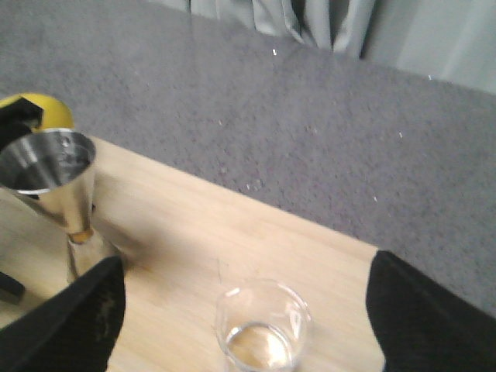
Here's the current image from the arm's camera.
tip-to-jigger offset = 10 centimeters to the left; 1 centimeter up; 8 centimeters forward
